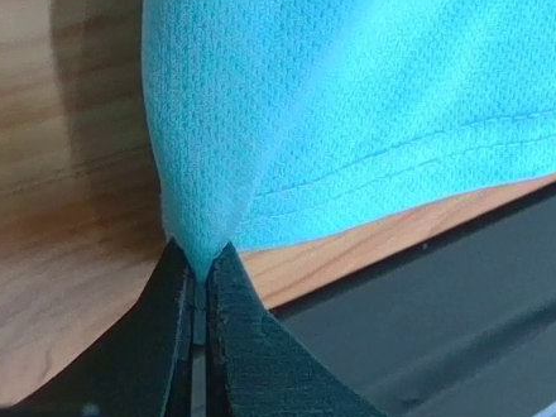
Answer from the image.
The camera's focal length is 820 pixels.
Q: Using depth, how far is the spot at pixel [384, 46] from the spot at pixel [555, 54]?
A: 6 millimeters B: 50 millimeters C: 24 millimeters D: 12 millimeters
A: B
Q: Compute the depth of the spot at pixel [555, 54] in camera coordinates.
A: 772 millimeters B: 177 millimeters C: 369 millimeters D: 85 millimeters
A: B
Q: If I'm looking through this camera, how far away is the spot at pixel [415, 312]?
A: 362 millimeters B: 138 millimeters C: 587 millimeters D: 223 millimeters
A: D
